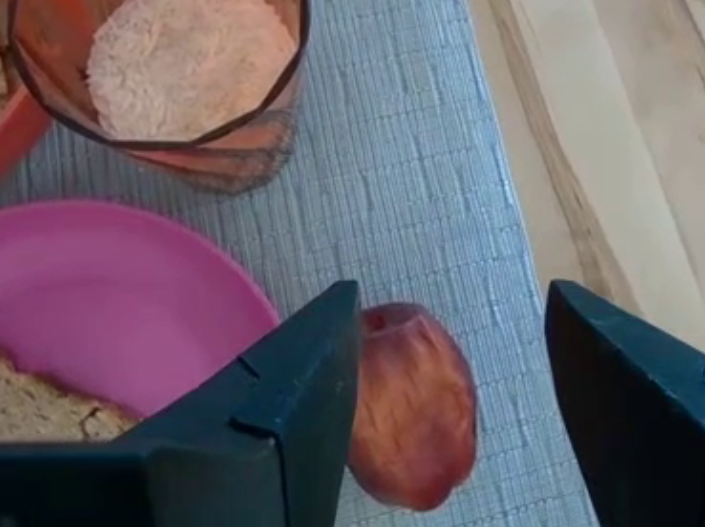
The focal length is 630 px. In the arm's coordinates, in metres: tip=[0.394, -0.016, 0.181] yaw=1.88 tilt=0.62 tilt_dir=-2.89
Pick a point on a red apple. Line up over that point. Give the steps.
Red apple: at (413, 403)
Spot straight below the gripper: (421, 354)
Gap right in the picture ≈ -0.003 m
Gap up in the picture ≈ -0.018 m
Picture right, in the arm's axes = (cos(yaw), sin(yaw)) = (cos(1.88), sin(1.88)) = (-0.304, 0.953)
Picture up, in the arm's axes = (-sin(yaw), cos(yaw)) = (-0.953, -0.304)
Move = gap right × picture right + gap up × picture up = -0.003 × (-0.304, 0.953) + (-0.018) × (-0.953, -0.304) = (0.018, 0.003) m
Goal = tip + move = (0.394, -0.016) + (0.018, 0.003) = (0.412, -0.013) m
Length of the move = √(0.018² + 0.003²) = 0.018 m
Lined up before the move (within 0.02 m)? 0.018 < 0.02, so yes
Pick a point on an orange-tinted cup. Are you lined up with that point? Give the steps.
Orange-tinted cup: at (159, 31)
Spot straight below the gripper: (421, 354)
Gap right in the picture ≈ -0.096 m
Gap up in the picture ≈ 0.111 m
Picture right, in the arm's axes = (cos(yaw), sin(yaw)) = (cos(1.88), sin(1.88)) = (-0.304, 0.953)
Picture up, in the arm's axes = (-sin(yaw), cos(yaw)) = (-0.953, -0.304)
Move = gap right × picture right + gap up × picture up = -0.096 × (-0.304, 0.953) + 0.111 × (-0.953, -0.304) = (-0.077, -0.125) m
Goal = tip + move = (0.394, -0.016) + (-0.077, -0.125) = (0.317, -0.141) m
Length of the move = √((-0.077)² + (-0.125)²) = 0.147 m
Lined up (within 0.02 m)? 0.147 ≥ 0.02, so no
